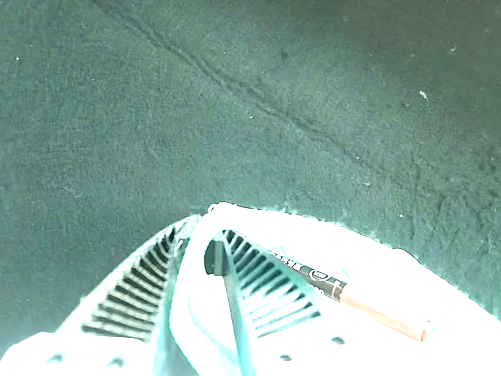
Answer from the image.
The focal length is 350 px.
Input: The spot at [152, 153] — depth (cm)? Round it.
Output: 19
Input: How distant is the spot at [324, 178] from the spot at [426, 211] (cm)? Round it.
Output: 6
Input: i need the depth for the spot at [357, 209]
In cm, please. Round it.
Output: 19
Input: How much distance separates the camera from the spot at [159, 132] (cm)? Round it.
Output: 19
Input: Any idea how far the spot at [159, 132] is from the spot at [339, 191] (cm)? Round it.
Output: 10
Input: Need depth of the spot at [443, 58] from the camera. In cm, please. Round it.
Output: 21
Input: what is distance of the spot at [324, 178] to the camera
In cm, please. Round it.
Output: 20
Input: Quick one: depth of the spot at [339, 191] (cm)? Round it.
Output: 20
